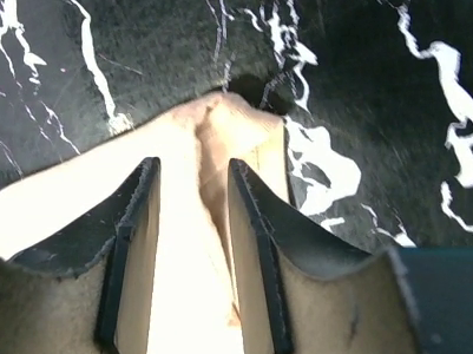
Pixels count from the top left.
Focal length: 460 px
What is the separation between the fingertips and the tan cloth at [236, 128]? I need it in cm. Just the number. 3.9
